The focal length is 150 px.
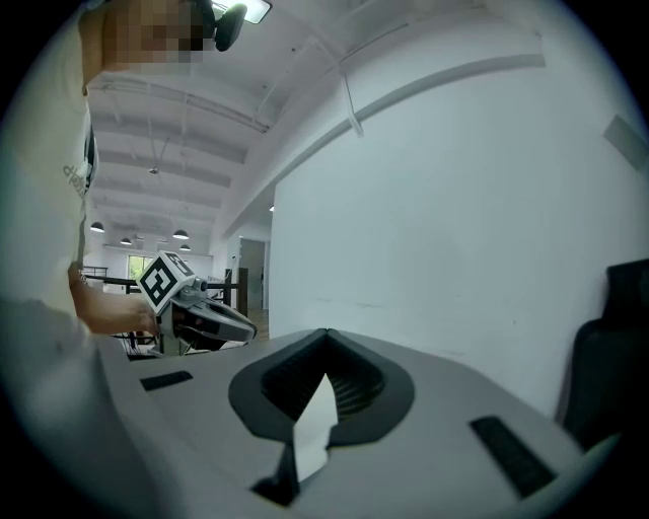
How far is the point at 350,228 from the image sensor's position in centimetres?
75.1

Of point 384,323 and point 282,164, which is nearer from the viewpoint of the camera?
point 384,323

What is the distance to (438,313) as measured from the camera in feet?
1.449

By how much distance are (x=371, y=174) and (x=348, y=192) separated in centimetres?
15.3

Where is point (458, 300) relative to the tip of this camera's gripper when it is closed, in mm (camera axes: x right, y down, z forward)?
(443, 82, 294)

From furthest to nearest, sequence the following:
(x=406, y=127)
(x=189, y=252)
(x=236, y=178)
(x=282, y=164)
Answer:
(x=189, y=252), (x=236, y=178), (x=282, y=164), (x=406, y=127)

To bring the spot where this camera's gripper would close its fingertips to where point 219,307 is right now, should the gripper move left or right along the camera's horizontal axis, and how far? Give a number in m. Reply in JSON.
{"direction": "left", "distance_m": 0.175}

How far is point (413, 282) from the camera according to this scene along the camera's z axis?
0.519m

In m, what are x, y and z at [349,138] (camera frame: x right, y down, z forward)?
(0.147, -0.745, 0.797)

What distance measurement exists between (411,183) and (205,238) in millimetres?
6617

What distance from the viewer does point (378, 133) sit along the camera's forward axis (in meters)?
0.652

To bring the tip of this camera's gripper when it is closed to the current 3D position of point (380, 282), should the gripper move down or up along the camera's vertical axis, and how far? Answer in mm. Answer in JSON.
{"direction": "down", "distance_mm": 43}

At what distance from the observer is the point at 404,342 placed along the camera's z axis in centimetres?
51.2

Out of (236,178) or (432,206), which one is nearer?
(432,206)

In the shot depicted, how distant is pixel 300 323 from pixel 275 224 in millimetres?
906

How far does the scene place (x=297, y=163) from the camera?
1178 millimetres

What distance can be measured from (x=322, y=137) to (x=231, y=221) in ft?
8.076

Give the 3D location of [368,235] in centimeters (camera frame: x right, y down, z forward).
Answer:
(19.5, -10.6, 67.4)

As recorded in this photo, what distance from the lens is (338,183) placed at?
0.836 meters

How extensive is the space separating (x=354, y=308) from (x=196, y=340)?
24.51 inches

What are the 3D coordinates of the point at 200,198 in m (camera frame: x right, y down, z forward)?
(-3.696, -1.808, 3.625)

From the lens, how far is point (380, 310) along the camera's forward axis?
600mm

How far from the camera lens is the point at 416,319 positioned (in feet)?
1.618

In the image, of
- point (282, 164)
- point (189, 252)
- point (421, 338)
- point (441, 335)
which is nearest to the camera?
point (441, 335)

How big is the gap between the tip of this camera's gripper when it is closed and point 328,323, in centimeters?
75.5

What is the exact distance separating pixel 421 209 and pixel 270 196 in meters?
1.687

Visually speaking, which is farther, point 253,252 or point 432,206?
point 253,252
